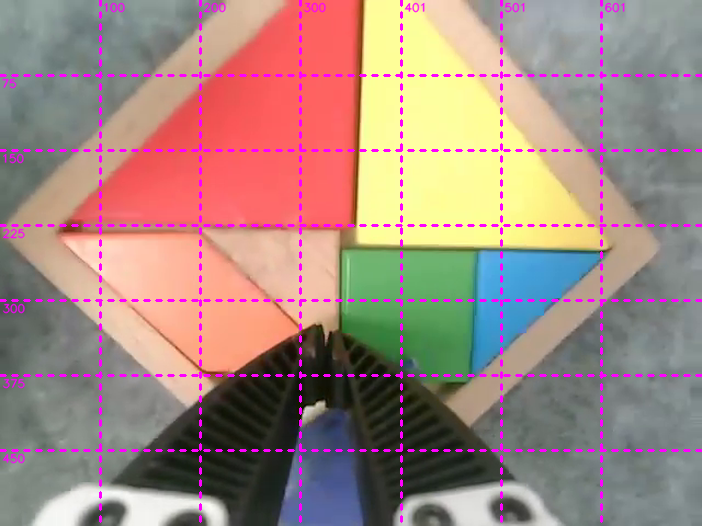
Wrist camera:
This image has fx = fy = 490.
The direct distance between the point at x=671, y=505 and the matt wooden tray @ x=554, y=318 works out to 7.7 centimeters.
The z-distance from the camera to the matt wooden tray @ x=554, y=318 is 13.5 centimeters.
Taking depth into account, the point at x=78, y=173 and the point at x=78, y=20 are 3.9 centimeters apart.
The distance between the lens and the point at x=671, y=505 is 15.4 centimeters.
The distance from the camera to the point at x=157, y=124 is 11.7 centimeters.
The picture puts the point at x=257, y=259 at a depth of 12.4 centimeters.
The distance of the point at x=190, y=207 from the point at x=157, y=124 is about 2.1 centimeters.
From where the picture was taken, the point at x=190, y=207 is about 12.0 centimeters away.
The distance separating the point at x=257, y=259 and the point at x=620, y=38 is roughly 11.3 centimeters.
